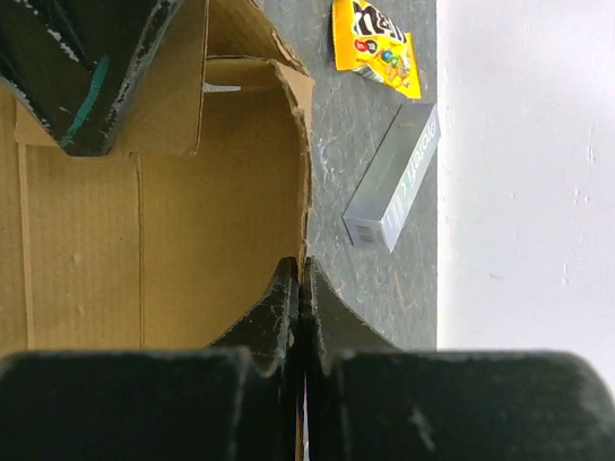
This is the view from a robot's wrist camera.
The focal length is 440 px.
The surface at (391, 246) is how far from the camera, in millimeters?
398 mm
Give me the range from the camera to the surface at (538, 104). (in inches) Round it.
21 in
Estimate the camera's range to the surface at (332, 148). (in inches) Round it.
14 in
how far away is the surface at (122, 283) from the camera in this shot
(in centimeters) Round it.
20 cm
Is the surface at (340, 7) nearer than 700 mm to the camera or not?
yes
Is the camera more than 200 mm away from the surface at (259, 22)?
no
